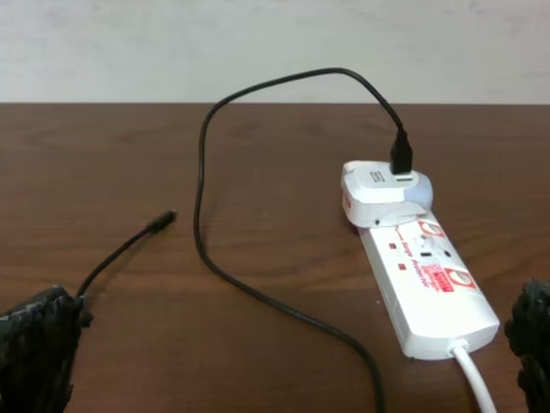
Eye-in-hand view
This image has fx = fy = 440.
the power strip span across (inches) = 2.4
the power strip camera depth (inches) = 10.8
